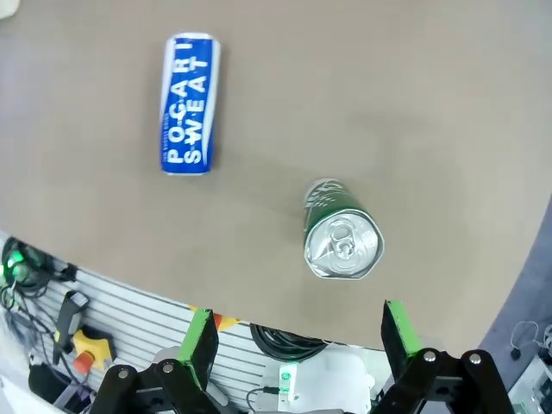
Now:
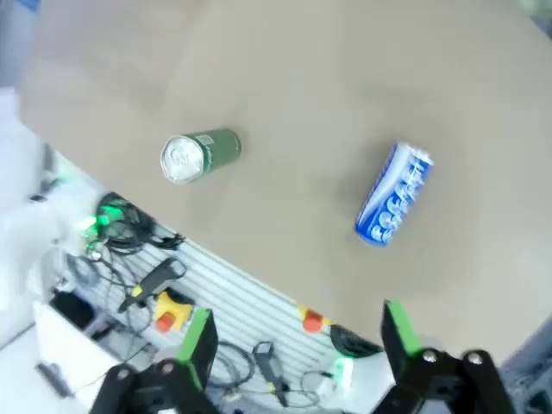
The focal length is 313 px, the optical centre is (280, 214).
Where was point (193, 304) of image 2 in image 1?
[110, 338]
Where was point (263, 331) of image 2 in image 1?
hidden
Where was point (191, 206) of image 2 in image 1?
[36, 213]
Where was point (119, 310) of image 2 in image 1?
[54, 361]
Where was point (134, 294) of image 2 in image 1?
[56, 339]
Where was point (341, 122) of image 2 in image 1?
[121, 57]
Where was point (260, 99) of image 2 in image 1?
[55, 75]
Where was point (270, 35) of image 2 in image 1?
[54, 16]
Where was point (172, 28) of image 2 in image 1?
out of view
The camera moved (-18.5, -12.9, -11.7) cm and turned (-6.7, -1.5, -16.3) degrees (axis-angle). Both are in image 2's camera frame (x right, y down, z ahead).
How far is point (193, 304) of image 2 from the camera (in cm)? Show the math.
Match in image 1: (110, 338)
Lens distortion: too large to triangulate
Estimated depth ≈ 71.3 cm
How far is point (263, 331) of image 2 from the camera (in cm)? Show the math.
Match in image 1: hidden, so can't triangulate
Estimated depth ≈ 69.2 cm
